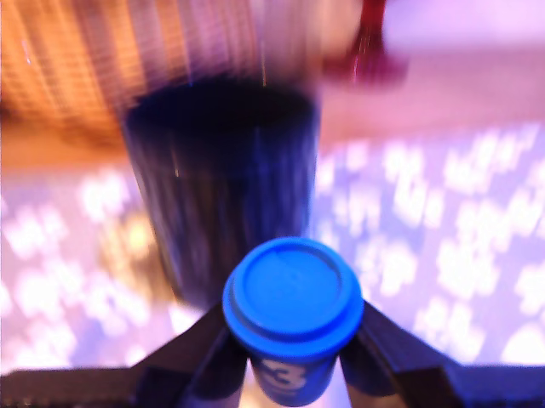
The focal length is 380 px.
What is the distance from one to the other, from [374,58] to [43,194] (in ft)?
1.086

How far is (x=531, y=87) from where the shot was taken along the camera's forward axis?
15.41 inches

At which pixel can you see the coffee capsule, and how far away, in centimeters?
(292, 317), 8.6 centimeters

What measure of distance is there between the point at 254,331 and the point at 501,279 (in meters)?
0.177

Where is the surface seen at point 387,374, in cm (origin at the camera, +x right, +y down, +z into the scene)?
(2.2, 3.3, 7.5)

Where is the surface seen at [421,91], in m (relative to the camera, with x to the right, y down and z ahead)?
(0.146, -0.117, 0.387)

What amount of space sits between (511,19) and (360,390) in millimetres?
538

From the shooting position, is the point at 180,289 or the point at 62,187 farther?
the point at 62,187

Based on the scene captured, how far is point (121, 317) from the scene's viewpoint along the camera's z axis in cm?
19.1

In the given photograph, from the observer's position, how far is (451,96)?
1.241ft

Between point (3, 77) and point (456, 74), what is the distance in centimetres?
41.8

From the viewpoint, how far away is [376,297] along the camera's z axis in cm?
20.0

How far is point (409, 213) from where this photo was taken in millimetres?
247

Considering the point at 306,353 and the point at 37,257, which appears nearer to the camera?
the point at 306,353

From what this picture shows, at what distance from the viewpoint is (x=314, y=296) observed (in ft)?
0.299

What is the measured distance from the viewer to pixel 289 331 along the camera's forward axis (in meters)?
0.081

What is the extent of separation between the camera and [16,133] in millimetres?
332

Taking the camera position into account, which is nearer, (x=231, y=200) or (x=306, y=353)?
(x=306, y=353)
